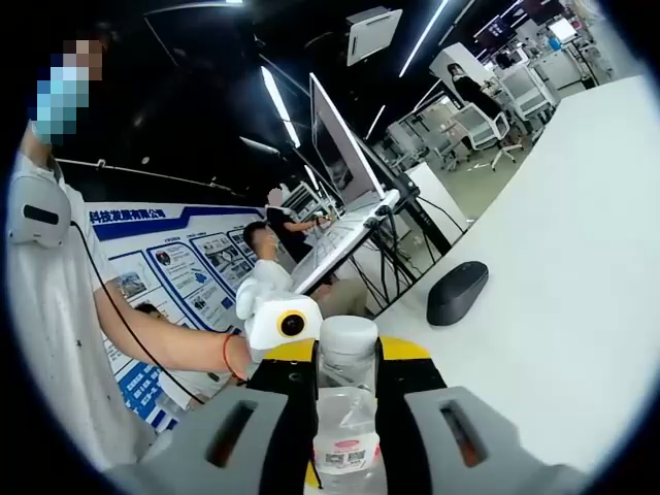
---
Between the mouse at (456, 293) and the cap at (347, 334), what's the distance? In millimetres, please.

179

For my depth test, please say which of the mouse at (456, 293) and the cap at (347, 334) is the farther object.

mouse

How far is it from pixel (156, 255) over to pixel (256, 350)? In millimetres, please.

2210

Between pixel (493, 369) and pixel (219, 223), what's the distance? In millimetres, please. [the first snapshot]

3863

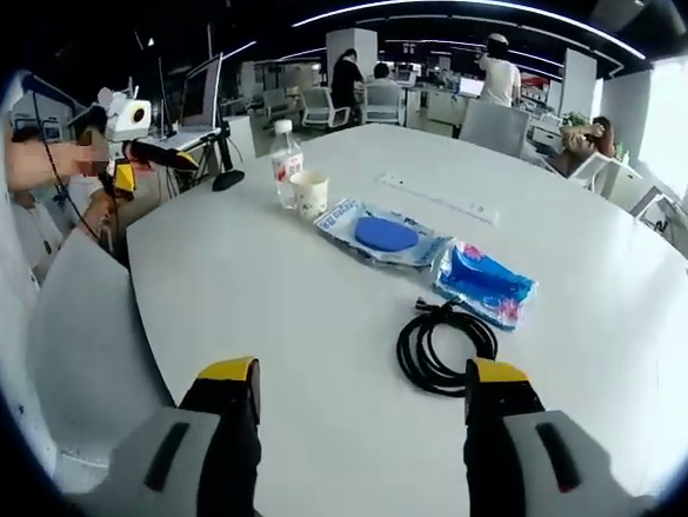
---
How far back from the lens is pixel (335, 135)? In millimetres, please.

933

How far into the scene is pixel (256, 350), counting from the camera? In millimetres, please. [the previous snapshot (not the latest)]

163

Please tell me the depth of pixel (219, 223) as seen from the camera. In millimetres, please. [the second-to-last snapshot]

3262

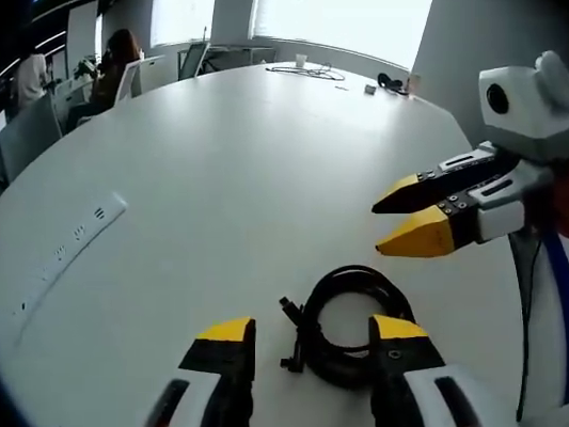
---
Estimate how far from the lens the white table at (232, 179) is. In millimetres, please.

295

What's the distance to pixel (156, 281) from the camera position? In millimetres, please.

182

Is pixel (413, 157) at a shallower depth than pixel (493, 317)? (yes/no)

No

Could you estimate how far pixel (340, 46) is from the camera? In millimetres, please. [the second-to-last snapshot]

4460

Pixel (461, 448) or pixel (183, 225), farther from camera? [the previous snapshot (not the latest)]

pixel (183, 225)

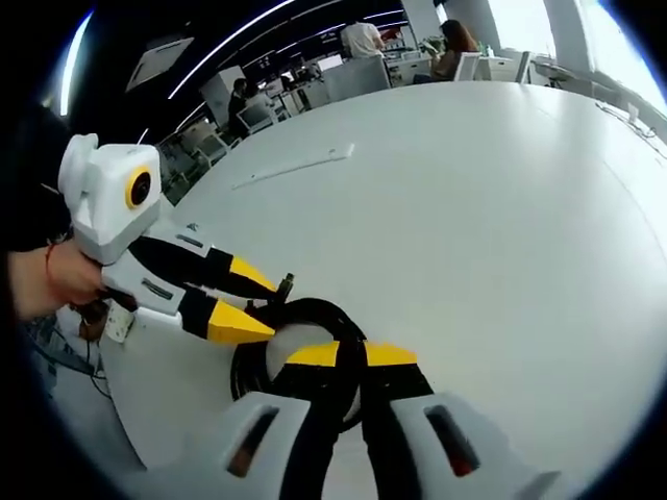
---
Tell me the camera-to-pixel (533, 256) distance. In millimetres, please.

125

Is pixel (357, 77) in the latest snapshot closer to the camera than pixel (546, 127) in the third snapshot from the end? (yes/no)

Yes

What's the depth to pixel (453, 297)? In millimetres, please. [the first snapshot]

222

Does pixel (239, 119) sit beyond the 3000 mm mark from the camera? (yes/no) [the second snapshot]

No

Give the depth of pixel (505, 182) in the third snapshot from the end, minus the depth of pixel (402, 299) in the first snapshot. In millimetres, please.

228

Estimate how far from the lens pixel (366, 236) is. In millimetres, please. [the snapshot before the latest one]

244

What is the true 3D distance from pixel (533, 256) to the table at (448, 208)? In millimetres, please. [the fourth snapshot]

92

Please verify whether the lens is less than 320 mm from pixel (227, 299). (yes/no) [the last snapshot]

Yes

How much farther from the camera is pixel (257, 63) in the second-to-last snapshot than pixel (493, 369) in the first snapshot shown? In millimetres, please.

1668

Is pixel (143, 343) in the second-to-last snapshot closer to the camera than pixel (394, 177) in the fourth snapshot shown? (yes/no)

Yes

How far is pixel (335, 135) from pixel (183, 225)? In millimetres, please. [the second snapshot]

706

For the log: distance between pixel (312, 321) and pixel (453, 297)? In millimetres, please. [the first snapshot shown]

158

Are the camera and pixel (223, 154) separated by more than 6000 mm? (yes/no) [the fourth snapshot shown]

No

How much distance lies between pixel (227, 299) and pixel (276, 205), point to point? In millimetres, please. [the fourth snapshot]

154

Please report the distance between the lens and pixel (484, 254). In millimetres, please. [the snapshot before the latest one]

234

